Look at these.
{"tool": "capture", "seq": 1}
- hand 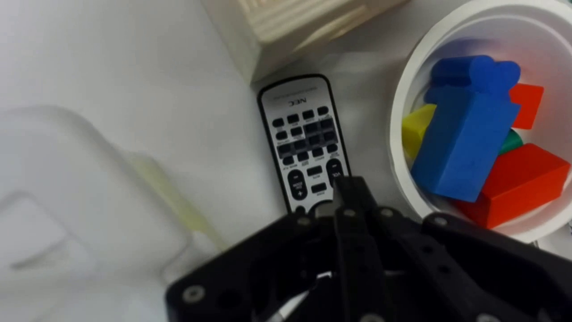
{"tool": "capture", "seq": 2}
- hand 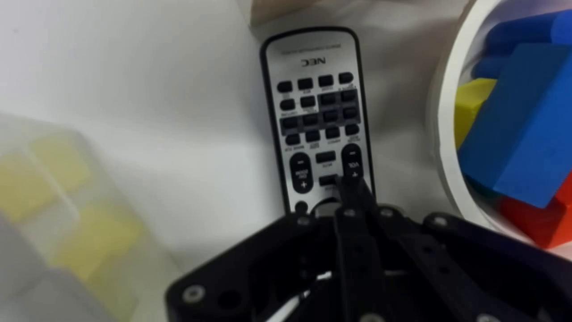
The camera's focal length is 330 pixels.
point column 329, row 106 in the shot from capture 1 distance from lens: 23.3 cm
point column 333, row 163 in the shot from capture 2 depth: 18.4 cm
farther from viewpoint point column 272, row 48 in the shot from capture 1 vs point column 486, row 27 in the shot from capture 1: point column 486, row 27 in the shot from capture 1
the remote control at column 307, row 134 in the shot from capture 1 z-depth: 23.4 cm
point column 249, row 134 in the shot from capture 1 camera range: 24.2 cm
